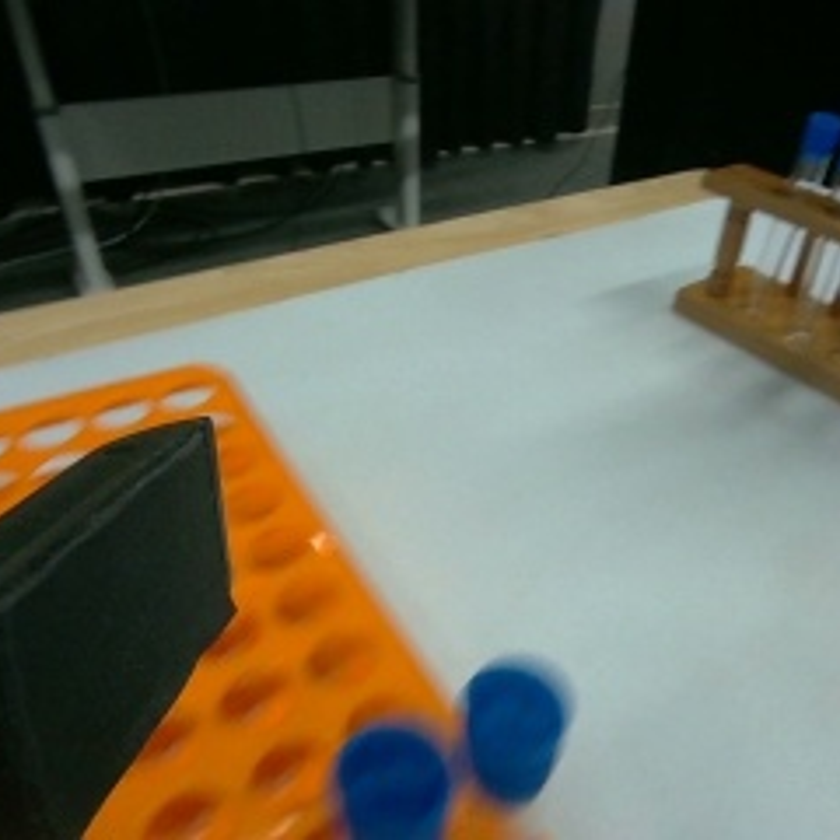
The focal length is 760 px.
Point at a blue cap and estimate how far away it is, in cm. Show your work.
Position in the image: (390, 761)
Edges: (337, 782), (449, 782)
Size in the image = 449 - 337 = 112 px
Physical size ≈ 1.4 cm
Distance from the camera = focal length · physical size / size in the image = 760 · 1.4 / 112 = 9.5 cm
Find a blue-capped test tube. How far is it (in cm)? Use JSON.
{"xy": [827, 124], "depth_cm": 36.1}
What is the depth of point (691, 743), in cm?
23.5
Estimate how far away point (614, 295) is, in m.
0.472
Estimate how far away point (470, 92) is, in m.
2.385
